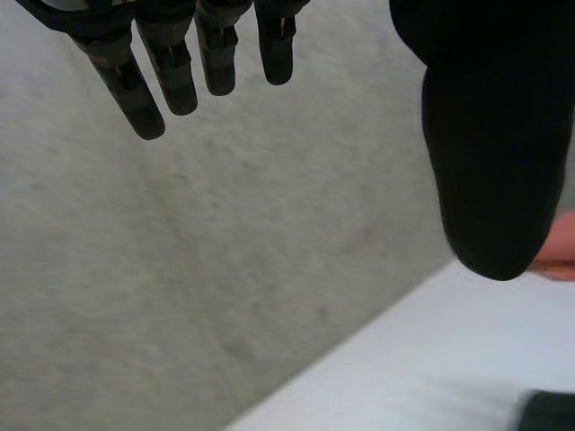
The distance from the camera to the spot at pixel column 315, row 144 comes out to seventy-seven centimetres.
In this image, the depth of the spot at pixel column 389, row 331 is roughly sixty-five centimetres.
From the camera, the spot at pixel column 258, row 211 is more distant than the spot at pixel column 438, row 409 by thirty centimetres.
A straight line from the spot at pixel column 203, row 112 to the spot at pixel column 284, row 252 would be thirty-one centimetres long.
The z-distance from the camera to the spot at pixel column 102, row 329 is fifty-five centimetres.
